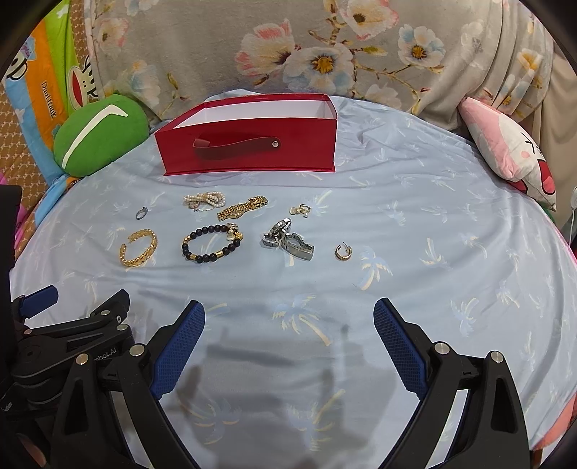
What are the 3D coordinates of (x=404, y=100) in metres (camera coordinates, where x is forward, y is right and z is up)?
(0.559, 0.378, 0.471)

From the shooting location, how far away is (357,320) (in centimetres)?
18.0

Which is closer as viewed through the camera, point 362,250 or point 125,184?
point 362,250

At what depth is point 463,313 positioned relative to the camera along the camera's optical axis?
0.172 meters

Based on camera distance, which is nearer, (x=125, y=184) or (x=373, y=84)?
(x=125, y=184)

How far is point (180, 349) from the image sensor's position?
0.080 meters

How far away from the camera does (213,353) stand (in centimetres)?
16.1

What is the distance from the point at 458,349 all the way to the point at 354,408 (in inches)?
4.52

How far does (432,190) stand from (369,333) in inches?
11.53

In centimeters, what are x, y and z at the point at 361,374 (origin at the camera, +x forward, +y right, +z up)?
(14.7, 5.6, -10.3)

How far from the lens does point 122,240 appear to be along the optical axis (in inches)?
10.10

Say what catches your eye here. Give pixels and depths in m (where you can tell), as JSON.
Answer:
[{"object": "silver watch band", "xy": [289, 240]}, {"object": "black bead bracelet", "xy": [210, 242]}, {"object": "pink plush", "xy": [512, 151]}, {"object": "gold bangle", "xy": [139, 247]}, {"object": "open red box", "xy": [248, 144], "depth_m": 0.322}]

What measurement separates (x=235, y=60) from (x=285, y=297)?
0.675 m

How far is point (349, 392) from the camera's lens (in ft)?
0.450

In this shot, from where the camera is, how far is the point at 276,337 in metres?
0.172

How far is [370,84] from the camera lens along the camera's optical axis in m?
0.545

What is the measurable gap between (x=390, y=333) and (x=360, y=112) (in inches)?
23.18

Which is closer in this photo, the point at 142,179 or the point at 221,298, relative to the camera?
the point at 221,298
